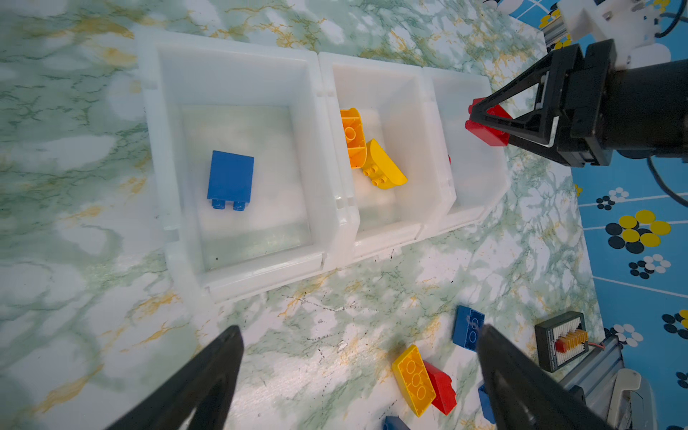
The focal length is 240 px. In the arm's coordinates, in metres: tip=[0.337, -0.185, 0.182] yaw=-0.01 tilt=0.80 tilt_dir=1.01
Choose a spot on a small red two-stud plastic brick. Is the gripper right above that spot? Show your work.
Small red two-stud plastic brick: at (445, 400)
Where the gripper would land: (282, 289)
Error right in the image ≈ 0.190 m
Error up in the image ≈ -0.130 m
Image right, in the arm's axes = (cos(yaw), sin(yaw)) = (cos(-0.01), sin(-0.01)) = (1.000, -0.010)
Image up, in the arm's axes = (-sin(yaw), cos(yaw)) = (0.010, 1.000)
Move = error right · image right + error up · image up = 0.190 · (1.000, -0.010) + (-0.130) · (0.010, 1.000) = (0.189, -0.132) m
Goal = tip + move = (0.337, -0.185) + (0.189, -0.132) = (0.526, -0.317) m
Length of the move = √(0.189² + (-0.132)²) = 0.231 m
Lined up (within 0.02 m)? 0.231 ≥ 0.02, so no
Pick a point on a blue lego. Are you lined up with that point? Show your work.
Blue lego: at (230, 181)
Where the gripper would land: (282, 289)
Error right in the image ≈ -0.049 m
Error up in the image ≈ 0.086 m
Image right, in the arm's axes = (cos(yaw), sin(yaw)) = (cos(-0.01), sin(-0.01)) = (1.000, -0.010)
Image up, in the arm's axes = (-sin(yaw), cos(yaw)) = (0.010, 1.000)
Move = error right · image right + error up · image up = -0.049 · (1.000, -0.010) + 0.086 · (0.010, 1.000) = (-0.048, 0.086) m
Goal = tip + move = (0.337, -0.185) + (-0.048, 0.086) = (0.289, -0.099) m
Length of the move = √((-0.048)² + 0.086²) = 0.098 m
Lined up (within 0.02 m)? 0.098 ≥ 0.02, so no
